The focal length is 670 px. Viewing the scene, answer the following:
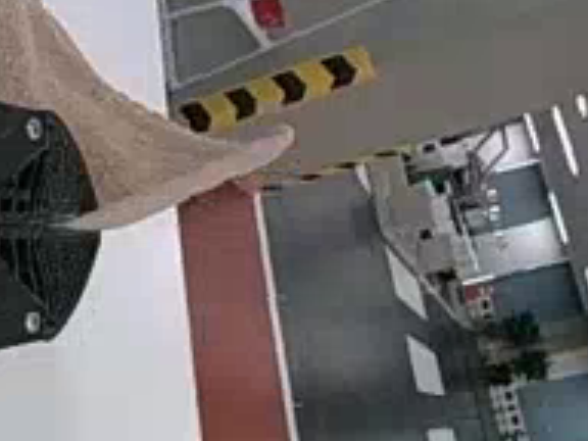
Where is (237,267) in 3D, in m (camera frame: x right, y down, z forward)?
(-0.241, 0.205, 2.893)

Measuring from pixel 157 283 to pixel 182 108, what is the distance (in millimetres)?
2082

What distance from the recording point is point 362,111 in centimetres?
259.5

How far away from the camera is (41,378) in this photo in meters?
0.355

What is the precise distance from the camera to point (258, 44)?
8.066 ft

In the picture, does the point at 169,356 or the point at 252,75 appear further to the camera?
the point at 252,75

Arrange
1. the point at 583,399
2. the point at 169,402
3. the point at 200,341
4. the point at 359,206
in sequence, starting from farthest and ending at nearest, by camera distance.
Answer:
the point at 583,399 > the point at 359,206 > the point at 200,341 > the point at 169,402

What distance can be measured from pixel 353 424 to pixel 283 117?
2220mm

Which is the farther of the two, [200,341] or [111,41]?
[200,341]

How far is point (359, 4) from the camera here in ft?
7.590

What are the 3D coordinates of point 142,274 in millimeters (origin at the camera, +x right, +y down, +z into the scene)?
(-106, 38, 475)

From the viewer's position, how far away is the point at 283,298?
3373mm

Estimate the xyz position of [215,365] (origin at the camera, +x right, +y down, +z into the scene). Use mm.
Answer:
(-280, 526, 2422)

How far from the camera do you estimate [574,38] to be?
2325 mm

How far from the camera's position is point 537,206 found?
46.242ft

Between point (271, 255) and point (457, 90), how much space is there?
4.285 ft

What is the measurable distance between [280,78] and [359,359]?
2705 mm

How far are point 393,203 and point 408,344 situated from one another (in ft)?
5.483

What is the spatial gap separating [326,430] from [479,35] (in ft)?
7.135

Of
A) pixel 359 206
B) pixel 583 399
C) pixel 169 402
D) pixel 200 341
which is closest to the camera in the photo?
pixel 169 402

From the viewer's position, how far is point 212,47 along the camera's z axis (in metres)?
2.565

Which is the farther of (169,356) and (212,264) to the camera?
(212,264)

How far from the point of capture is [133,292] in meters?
0.457
